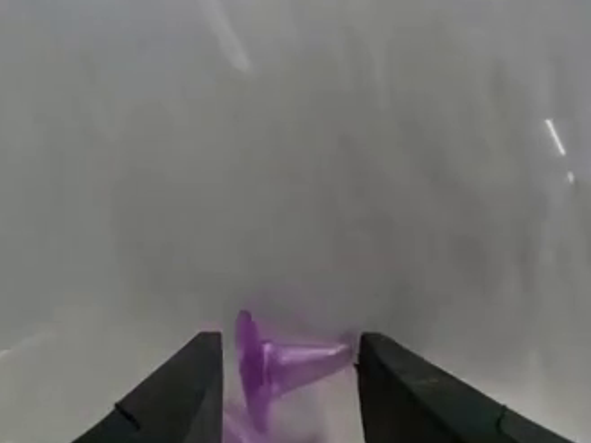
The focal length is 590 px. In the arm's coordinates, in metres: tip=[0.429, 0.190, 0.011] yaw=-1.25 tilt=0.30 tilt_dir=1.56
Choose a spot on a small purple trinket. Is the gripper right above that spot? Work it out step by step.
Small purple trinket: pixel (279, 364)
Spot straight below the gripper: (307, 359)
Error right in the image ≈ -0.005 m
Error up in the image ≈ -0.002 m
Image right, in the arm's axes = (cos(yaw), sin(yaw)) = (cos(-1.25), sin(-1.25)) = (0.315, -0.949)
Image up, in the arm's axes = (-sin(yaw), cos(yaw)) = (0.949, 0.315)
Move = error right * image right + error up * image up = -0.005 * (0.315, -0.949) + (-0.002) * (0.949, 0.315) = (-0.003, 0.004) m
Target = tip + move = (0.429, 0.190) + (-0.003, 0.004) = (0.426, 0.194) m
Distance to move = sqrt((-0.003)^2 + 0.004^2) = 0.005 m
Lined up (within 0.02 m)? 0.005 < 0.02, so yes
